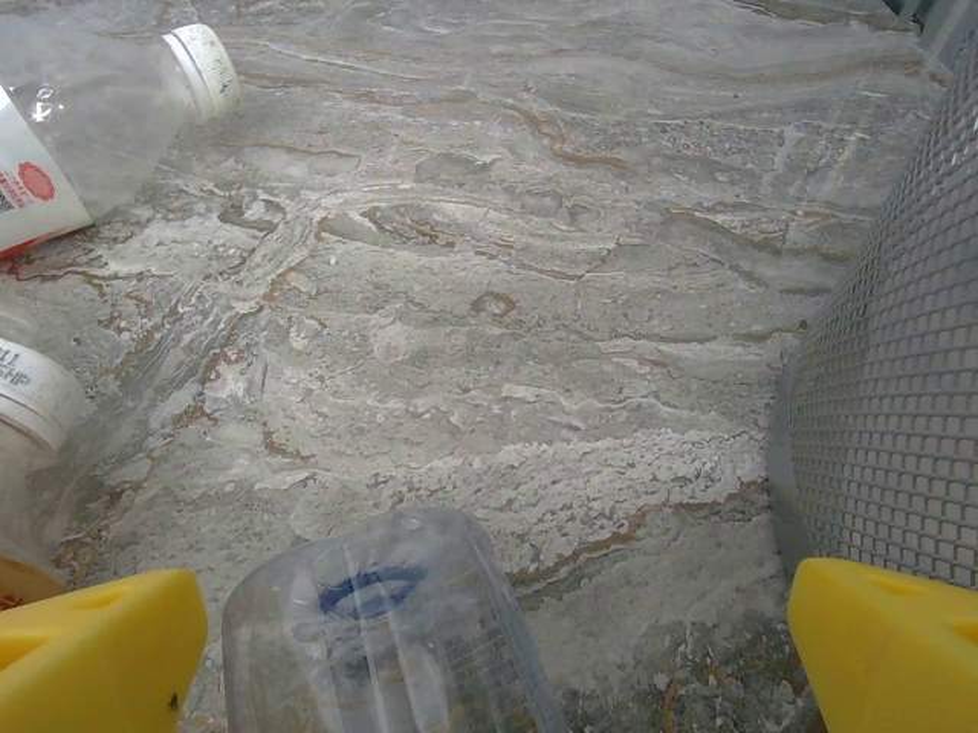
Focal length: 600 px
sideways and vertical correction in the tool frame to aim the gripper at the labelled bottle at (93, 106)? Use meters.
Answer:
Move 0.137 meters left and 0.067 meters up.
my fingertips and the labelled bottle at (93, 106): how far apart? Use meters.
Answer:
The labelled bottle at (93, 106) is 0.215 meters away.
